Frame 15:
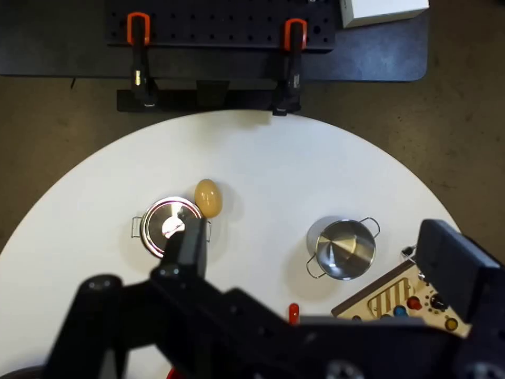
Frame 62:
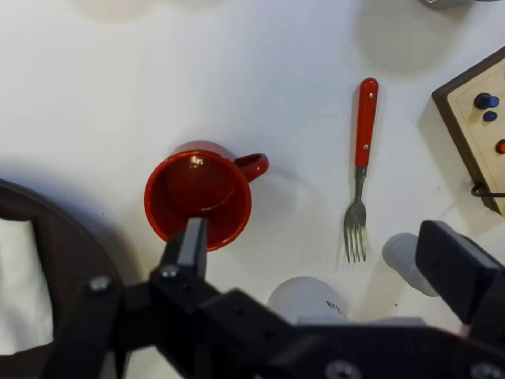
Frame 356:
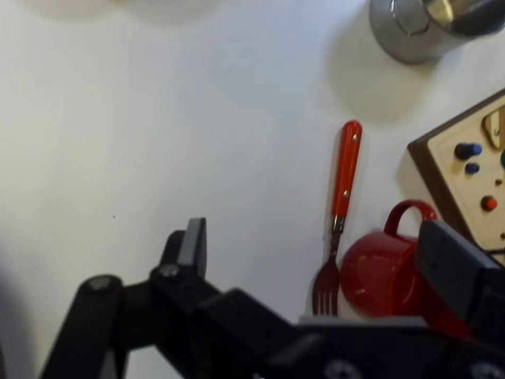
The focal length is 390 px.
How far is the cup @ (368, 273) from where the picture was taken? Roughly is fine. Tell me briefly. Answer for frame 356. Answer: 12 inches.
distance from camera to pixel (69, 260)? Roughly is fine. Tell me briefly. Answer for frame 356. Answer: About 12 inches from the camera.
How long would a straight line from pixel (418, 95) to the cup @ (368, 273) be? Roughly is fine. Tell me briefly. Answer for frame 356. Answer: Roughly 7 inches.
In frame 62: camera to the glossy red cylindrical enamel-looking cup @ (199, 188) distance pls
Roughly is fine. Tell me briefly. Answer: 16 inches.
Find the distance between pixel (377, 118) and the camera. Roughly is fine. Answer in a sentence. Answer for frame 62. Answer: It's roughly 16 inches from the lens.
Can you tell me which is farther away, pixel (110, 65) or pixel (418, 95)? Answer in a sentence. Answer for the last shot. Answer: Pixel (418, 95) is further away.
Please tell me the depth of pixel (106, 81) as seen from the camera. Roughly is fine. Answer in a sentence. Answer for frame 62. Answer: It's 14 inches away.
